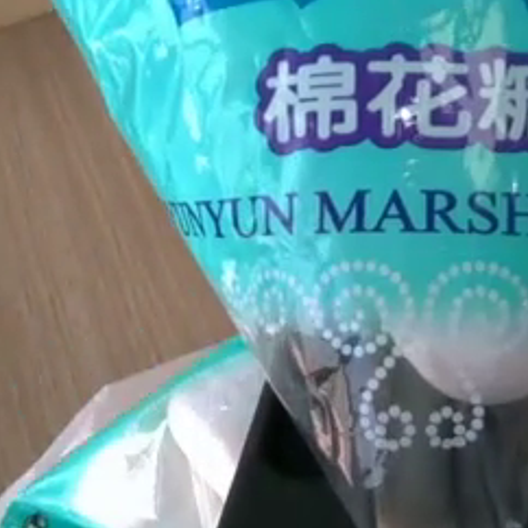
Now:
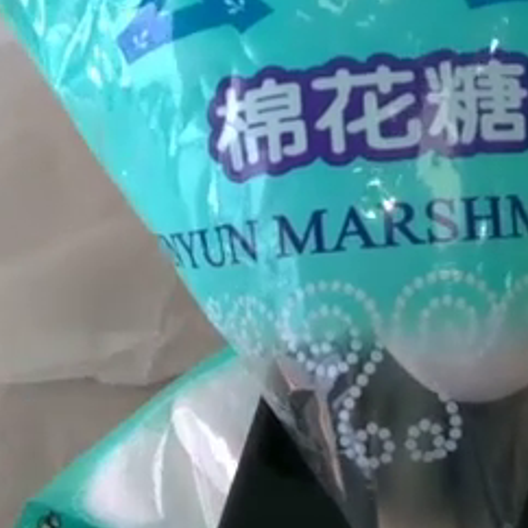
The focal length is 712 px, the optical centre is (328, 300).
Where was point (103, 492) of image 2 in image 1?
moved
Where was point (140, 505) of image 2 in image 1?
moved
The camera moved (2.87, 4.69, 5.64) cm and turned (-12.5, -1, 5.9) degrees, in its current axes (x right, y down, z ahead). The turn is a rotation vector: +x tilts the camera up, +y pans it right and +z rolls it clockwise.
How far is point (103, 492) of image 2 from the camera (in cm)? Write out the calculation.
In image 1: it moved, so can't triangulate
Depth ≈ 10.1 cm
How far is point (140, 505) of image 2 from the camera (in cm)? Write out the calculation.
In image 1: it moved, so can't triangulate
Depth ≈ 9.9 cm
